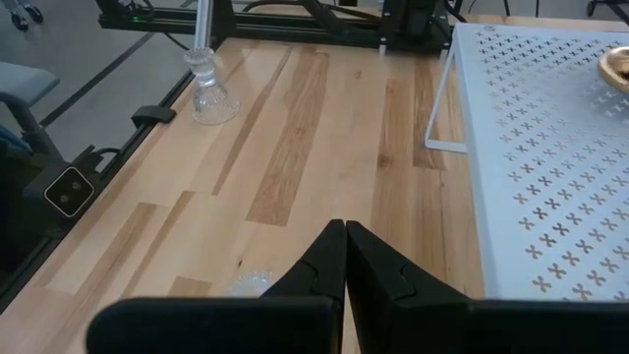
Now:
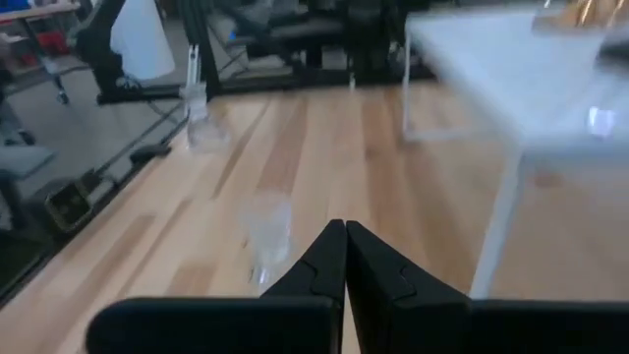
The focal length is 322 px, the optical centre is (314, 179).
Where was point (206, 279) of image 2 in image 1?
hidden
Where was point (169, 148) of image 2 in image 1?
[173, 113]
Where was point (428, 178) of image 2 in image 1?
[438, 206]
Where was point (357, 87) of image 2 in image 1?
[387, 51]
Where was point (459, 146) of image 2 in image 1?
hidden
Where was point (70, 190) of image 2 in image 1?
[69, 176]
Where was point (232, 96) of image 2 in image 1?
[247, 40]
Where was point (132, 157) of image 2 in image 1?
[134, 119]
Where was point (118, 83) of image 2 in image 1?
[121, 1]
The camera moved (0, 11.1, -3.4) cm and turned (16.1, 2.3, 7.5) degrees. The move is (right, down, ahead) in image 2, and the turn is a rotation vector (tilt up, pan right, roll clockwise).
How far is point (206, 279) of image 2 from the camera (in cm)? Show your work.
Match in image 1: hidden, so can't triangulate
Estimated depth: about 27.9 cm
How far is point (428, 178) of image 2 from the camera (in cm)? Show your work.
Match in image 1: (438, 206)
Lens distortion: small
With the camera's turn undone = (438, 206) rotated by (-16.1, -2.3, -7.5) degrees = (439, 284)
Shift in y = 284 - 178 = 106 px
Pixels from centre = 284 - 179 = 105 px
Depth = (focal length * move down - pixels from centre * move ahead) / shift = (322 * 11.1 - 105 * (-3.4)) / 106 = (3574.2 - (-357)) / 106 = 3931.2 / 106 = 37.1 cm
